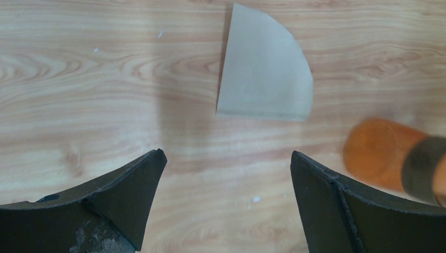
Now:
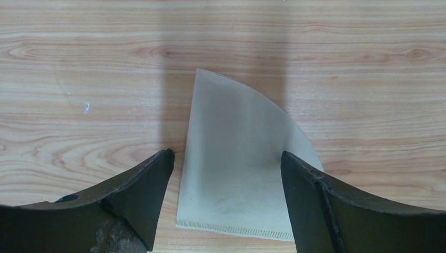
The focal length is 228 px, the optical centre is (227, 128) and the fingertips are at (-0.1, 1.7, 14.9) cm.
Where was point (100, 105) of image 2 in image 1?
[169, 33]
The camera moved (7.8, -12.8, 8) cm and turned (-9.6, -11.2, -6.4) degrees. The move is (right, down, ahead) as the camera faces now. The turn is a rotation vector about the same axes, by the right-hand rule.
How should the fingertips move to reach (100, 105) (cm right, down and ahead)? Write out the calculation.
In image 1: (169, 33)
Lens distortion: small
Corrected for the turn = (169, 33) rotated by (9.6, 11.2, 6.4) degrees = (225, -16)
Disparity in x = 225 − 100 = 125 px
Pixels from centre = 225 − 227 = -2 px
Depth = (focal length × move right − pixels from centre × move ahead) / disparity = (228 × 7.8 − (-2) × 8) / 125 = (1778.4 − (-16)) / 125 = 1794.4 / 125 = 14.4 cm
Right of the camera = (x − centre x) × depth / focal length = (100 − 227) × 14.4 / 228 = -8.0 cm
Down from the camera = (y − centre y) × depth / focal length = (105 − 128) × 14.4 / 228 = -1.5 cm
Offset = (right, down, depth) − fingertips = (-8.0, -1.5, 14.4) − (-0.1, 1.7, 14.9) = (-7.9, -3.2, -0.5) cm
Between the fingers? no
